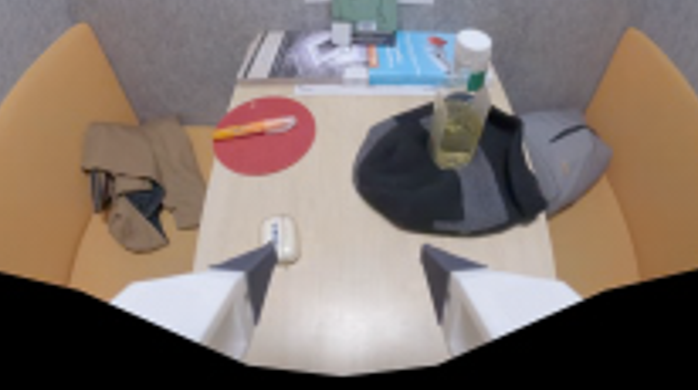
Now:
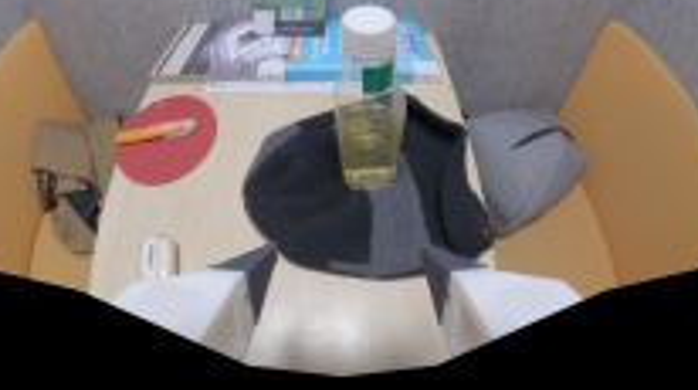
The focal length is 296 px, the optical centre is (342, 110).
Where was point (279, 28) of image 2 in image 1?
[355, 39]
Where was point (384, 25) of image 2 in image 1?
[486, 44]
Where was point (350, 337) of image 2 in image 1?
hidden
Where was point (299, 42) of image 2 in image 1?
[375, 51]
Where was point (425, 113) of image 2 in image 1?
[494, 110]
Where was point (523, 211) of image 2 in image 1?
[559, 197]
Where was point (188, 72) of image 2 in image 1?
[276, 76]
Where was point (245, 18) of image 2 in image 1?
[320, 29]
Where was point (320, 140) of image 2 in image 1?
[414, 131]
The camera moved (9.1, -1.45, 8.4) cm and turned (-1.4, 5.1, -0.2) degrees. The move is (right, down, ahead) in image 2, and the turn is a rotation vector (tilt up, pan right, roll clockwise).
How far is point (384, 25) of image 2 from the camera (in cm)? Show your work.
Match in image 1: (486, 44)
Lens distortion: too large to triangulate
Estimated depth ≈ 19.2 cm
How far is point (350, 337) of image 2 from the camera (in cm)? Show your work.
Match in image 1: hidden, so can't triangulate
Estimated depth ≈ 21.2 cm
